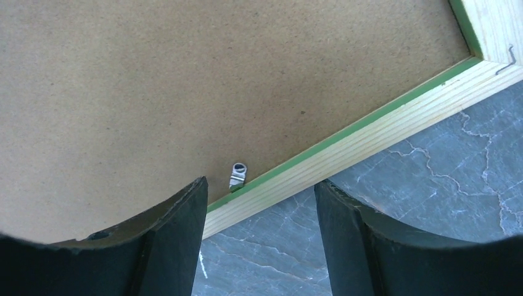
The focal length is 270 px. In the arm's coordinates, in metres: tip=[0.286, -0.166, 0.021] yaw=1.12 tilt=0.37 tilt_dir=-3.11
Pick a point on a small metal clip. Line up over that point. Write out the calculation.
Small metal clip: pixel (237, 181)
Spot straight below the gripper: (264, 173)
Error right in the picture: about -0.018 m
Error up in the picture: about -0.010 m
Picture right, in the arm's axes = (cos(yaw), sin(yaw)) = (cos(1.12), sin(1.12)) = (0.436, 0.900)
Picture up, in the arm's axes = (-sin(yaw), cos(yaw)) = (-0.900, 0.436)
Move = error right * picture right + error up * picture up = -0.018 * (0.436, 0.900) + (-0.010) * (-0.900, 0.436) = (0.001, -0.021) m
New position = tip + move = (0.286, -0.166) + (0.001, -0.021) = (0.287, -0.187) m
Length of the move = sqrt(0.001^2 + (-0.021)^2) = 0.021 m
Lined up already (within 0.02 m)? 0.021 >= 0.02, so no
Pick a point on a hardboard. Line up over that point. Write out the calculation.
Hardboard: pixel (160, 89)
Spot straight below the gripper: (264, 173)
Error right in the picture: about -0.056 m
Error up in the picture: about 0.046 m
Picture right, in the arm's axes = (cos(yaw), sin(yaw)) = (cos(1.12), sin(1.12)) = (0.436, 0.900)
Picture up, in the arm's axes = (-sin(yaw), cos(yaw)) = (-0.900, 0.436)
Move = error right * picture right + error up * picture up = -0.056 * (0.436, 0.900) + 0.046 * (-0.900, 0.436) = (-0.066, -0.030) m
New position = tip + move = (0.286, -0.166) + (-0.066, -0.030) = (0.220, -0.196) m
Length of the move = sqrt((-0.066)^2 + (-0.030)^2) = 0.072 m
Lined up already (within 0.02 m)? 0.072 >= 0.02, so no
